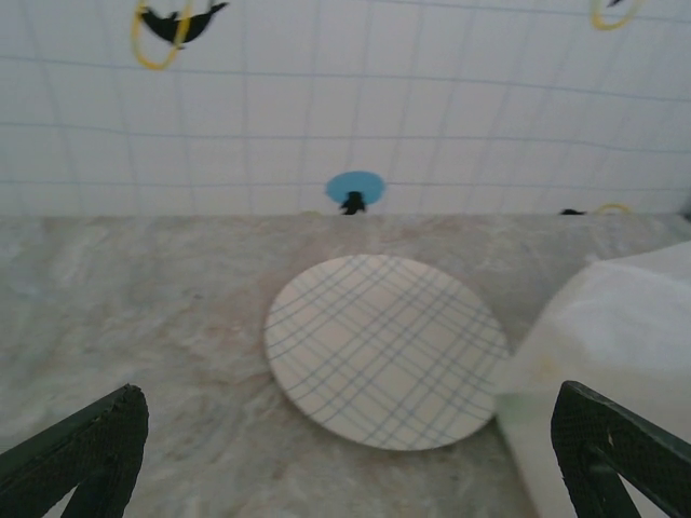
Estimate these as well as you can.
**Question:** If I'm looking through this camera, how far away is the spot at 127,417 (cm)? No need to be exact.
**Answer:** 9 centimetres

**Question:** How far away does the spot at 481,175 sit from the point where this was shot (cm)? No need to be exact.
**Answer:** 65 centimetres

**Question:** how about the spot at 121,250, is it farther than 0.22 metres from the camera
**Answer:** yes

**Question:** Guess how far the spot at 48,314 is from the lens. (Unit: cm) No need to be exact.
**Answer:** 43 centimetres

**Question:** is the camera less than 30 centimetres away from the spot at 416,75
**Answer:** no

